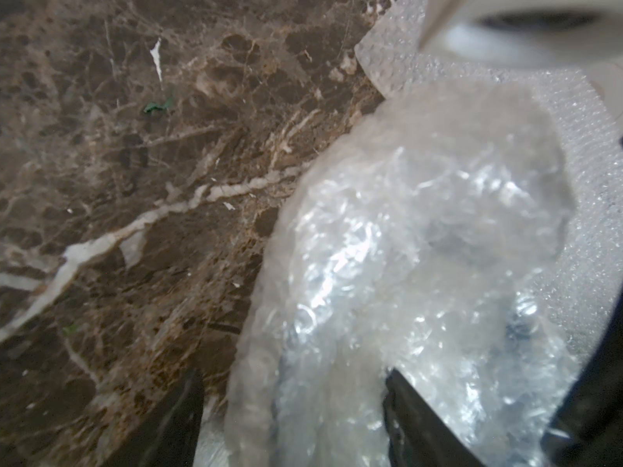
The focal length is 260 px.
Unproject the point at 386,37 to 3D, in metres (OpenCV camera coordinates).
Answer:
(0.049, -0.123, 0.180)

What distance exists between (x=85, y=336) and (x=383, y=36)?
8.77 inches

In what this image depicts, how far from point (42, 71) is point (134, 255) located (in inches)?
2.81

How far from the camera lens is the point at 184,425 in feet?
0.249

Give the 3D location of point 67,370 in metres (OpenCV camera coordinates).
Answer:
(-0.084, 0.044, 0.083)

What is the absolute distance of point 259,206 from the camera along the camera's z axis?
125 millimetres

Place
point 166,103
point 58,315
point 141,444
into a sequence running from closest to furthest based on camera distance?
point 141,444 < point 58,315 < point 166,103

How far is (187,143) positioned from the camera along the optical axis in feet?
0.365

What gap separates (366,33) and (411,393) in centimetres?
19.0

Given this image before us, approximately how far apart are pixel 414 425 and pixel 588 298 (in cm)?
32.7

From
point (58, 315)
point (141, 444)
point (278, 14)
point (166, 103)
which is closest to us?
point (141, 444)

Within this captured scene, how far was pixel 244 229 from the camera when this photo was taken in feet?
0.393

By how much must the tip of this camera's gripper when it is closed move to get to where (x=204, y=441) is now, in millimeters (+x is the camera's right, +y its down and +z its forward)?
(-35, 28, 7)

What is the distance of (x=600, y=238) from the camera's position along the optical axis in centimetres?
31.3

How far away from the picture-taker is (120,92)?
100mm

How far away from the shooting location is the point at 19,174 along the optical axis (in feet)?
0.268

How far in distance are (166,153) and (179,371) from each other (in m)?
0.084

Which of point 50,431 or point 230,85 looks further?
point 230,85

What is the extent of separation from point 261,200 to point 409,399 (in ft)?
0.305

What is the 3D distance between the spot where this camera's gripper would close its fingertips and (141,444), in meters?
0.048

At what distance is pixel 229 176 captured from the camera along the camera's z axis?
0.119 meters

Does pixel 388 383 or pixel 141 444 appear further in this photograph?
pixel 388 383

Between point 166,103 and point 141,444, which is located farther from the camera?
point 166,103

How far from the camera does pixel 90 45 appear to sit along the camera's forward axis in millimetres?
97

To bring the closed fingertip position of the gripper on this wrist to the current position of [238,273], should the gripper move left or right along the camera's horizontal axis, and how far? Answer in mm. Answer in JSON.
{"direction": "left", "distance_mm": 25}

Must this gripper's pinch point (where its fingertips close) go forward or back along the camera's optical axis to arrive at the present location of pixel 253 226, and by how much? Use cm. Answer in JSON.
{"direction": "forward", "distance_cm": 2.7}

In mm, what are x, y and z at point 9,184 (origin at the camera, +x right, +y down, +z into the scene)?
(-103, -16, 80)
